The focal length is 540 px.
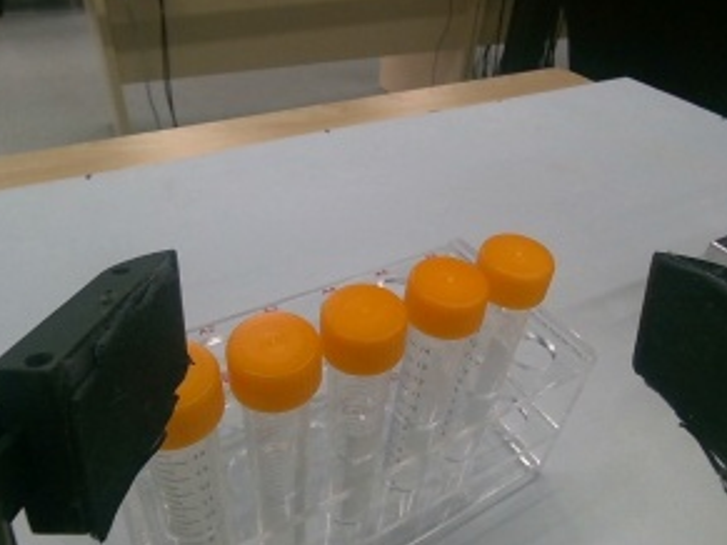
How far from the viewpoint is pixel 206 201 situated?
383mm

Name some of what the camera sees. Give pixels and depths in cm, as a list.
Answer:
- orange caps (365, 328): 12.4 cm

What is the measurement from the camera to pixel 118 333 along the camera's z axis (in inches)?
2.79

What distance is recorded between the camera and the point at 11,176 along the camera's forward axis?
43.1 centimetres

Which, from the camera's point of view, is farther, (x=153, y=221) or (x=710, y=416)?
(x=153, y=221)

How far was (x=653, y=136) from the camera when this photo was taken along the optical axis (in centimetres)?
51.5

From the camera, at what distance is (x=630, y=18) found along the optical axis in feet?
4.274

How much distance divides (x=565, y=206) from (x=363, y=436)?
0.314 metres

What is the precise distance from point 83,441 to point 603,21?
161.6cm

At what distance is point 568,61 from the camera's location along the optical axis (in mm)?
1538

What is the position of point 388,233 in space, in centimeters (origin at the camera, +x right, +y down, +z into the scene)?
(1.7, -2.6, 36.6)

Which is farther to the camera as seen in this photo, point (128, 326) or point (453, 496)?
point (453, 496)

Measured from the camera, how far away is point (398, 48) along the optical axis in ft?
5.665

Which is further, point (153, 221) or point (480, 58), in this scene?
point (480, 58)

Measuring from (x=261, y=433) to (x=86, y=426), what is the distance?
0.212 feet

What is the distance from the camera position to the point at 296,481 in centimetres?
14.5

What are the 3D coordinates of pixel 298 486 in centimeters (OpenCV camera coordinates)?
(-1.8, 5.8, 14.7)

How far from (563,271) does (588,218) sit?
74 millimetres
